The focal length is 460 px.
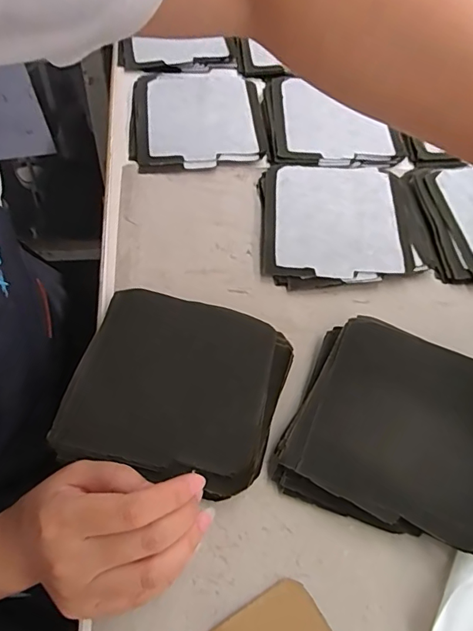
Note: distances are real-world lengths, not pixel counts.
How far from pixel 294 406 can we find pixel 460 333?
0.155 m

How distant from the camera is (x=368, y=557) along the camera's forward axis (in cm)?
28.0

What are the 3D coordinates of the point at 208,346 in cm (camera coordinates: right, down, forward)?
(-2.3, 2.7, 35.1)

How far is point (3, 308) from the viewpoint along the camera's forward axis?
0.300m

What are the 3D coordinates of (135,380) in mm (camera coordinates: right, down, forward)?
(-74, 49, 324)

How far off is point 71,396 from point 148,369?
5.8 cm

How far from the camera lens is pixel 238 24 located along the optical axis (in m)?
0.297

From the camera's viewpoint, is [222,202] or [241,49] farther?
[241,49]

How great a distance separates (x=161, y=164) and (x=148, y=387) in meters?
0.246

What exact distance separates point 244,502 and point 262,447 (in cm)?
3.9

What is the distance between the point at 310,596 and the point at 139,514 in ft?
0.407

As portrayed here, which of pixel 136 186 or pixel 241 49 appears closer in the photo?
pixel 136 186

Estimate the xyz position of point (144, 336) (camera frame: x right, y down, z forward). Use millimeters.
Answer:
(-72, 19, 349)

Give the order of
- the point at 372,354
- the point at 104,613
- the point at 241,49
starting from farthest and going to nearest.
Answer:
1. the point at 241,49
2. the point at 372,354
3. the point at 104,613

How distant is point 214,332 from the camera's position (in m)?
0.360

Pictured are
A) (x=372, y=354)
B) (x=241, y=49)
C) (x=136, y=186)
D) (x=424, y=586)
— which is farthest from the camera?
(x=241, y=49)

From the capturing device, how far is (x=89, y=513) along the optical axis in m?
0.220

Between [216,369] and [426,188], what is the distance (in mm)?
290

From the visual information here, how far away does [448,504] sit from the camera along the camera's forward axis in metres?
0.285

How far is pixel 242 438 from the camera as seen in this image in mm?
306

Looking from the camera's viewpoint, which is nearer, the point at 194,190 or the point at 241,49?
the point at 194,190

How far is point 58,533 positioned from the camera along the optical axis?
0.218 meters

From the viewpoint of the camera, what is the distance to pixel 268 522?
0.287 metres
